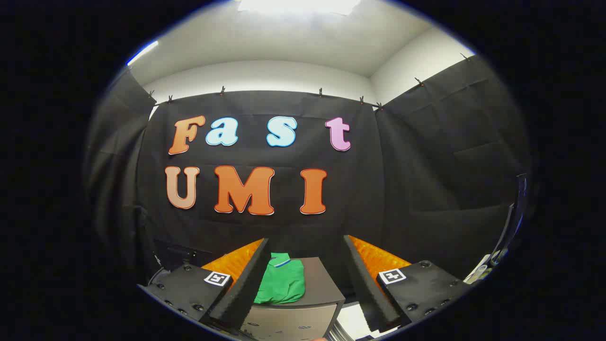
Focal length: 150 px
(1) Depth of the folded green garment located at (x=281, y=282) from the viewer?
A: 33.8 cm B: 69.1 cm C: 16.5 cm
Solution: A
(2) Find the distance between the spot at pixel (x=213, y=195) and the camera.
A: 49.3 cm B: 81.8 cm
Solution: B
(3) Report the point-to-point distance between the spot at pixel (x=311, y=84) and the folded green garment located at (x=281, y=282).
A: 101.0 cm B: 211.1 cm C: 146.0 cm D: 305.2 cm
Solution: B
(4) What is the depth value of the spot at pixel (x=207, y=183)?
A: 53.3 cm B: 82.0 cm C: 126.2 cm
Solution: B
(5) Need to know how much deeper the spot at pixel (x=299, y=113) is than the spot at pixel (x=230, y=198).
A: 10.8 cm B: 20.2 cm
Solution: B
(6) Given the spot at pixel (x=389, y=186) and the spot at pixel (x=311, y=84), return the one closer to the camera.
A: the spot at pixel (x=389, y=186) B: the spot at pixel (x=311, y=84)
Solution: A
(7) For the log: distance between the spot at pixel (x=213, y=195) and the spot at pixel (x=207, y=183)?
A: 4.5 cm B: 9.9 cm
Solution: B
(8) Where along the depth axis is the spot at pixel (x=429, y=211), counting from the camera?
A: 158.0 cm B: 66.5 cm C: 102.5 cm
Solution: B
